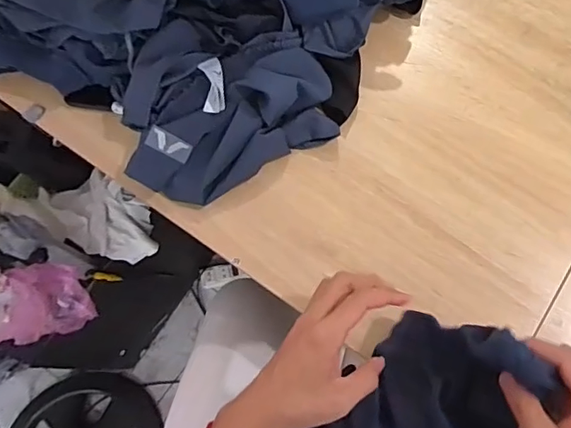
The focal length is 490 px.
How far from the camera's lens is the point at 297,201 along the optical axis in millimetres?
639

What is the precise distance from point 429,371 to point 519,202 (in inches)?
10.21

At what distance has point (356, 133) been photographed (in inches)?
25.60

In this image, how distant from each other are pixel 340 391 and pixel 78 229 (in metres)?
0.762

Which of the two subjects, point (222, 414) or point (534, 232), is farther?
point (534, 232)

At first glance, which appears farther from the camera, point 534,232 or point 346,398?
point 534,232

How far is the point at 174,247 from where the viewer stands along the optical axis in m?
1.460

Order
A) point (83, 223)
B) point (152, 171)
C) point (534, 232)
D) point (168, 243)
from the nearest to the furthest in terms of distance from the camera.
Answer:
1. point (534, 232)
2. point (152, 171)
3. point (83, 223)
4. point (168, 243)

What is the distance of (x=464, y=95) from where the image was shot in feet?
2.111

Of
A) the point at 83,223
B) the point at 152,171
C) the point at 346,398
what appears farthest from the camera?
the point at 83,223

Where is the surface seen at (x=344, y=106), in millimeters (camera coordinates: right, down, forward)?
(83, -146, 653)

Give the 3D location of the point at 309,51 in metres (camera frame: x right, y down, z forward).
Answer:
(0.036, -0.216, 0.645)

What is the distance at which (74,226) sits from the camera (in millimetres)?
1043

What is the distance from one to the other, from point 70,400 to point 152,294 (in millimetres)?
325

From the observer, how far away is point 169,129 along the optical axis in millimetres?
638

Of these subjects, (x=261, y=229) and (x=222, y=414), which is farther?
(x=261, y=229)

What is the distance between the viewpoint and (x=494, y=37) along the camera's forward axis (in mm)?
669

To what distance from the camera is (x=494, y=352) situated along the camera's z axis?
1.279 ft

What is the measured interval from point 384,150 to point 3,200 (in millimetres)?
646

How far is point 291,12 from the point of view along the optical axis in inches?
25.29

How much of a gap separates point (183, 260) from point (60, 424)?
0.493 metres

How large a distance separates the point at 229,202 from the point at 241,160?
0.192 feet

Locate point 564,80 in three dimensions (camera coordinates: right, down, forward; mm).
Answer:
(397, -191, 630)
